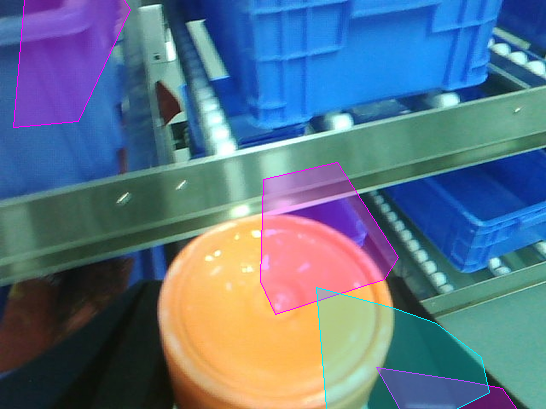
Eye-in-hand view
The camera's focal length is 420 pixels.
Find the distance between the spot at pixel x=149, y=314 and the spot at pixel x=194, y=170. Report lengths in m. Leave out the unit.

0.339

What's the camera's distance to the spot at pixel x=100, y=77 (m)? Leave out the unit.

0.398

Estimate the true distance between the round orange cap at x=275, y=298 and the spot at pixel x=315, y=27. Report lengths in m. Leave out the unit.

0.423

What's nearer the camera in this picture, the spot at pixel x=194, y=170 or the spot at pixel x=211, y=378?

spot at pixel x=211, y=378

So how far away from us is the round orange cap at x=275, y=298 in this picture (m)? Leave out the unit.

0.089

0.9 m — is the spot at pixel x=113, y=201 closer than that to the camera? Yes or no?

yes

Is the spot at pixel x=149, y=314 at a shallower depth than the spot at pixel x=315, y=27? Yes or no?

yes

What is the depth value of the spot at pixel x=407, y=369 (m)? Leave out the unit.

0.077

